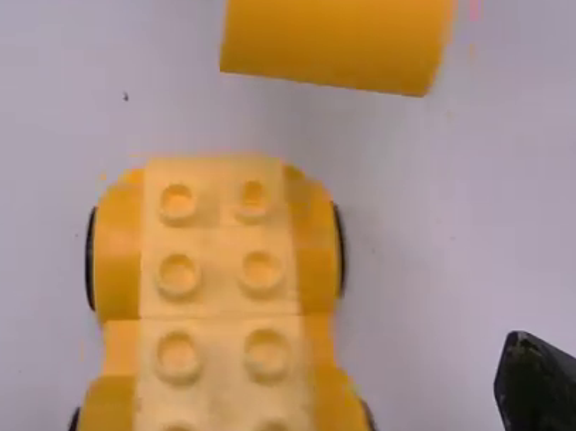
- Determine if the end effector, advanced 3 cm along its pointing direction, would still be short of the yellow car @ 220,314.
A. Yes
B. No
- B
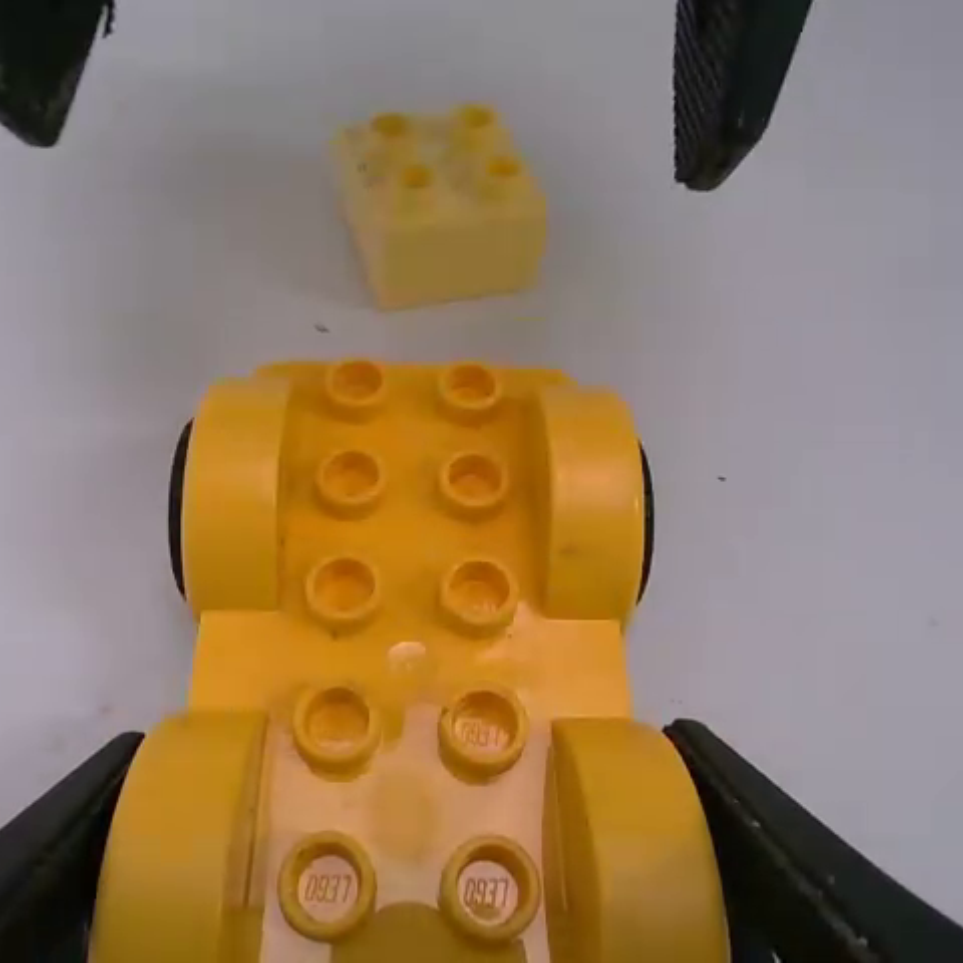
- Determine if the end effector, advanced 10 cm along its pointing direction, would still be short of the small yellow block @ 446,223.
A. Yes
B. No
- B
